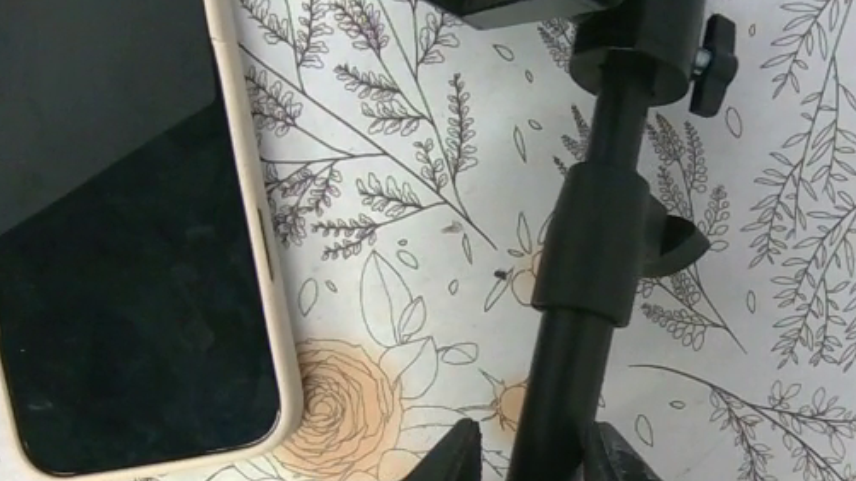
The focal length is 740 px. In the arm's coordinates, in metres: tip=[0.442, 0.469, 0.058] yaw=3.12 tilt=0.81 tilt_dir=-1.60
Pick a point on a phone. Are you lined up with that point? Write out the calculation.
Phone: at (75, 29)
Spot straight below the gripper: (533, 434)
Error right in the image ≈ -0.114 m
Error up in the image ≈ 0.096 m
Image right, in the arm's axes = (cos(yaw), sin(yaw)) = (cos(3.12), sin(3.12)) = (-1.000, 0.022)
Image up, in the arm's axes = (-sin(yaw), cos(yaw)) = (-0.022, -1.000)
Move = error right × image right + error up × image up = -0.114 × (-1.000, 0.022) + 0.096 × (-0.022, -1.000) = (0.112, -0.099) m
Goal = tip + move = (0.442, 0.469) + (0.112, -0.099) = (0.554, 0.370) m
Length of the move = √(0.112² + (-0.099)²) = 0.149 m
Lined up (within 0.02 m)? 0.149 ≥ 0.02, so no
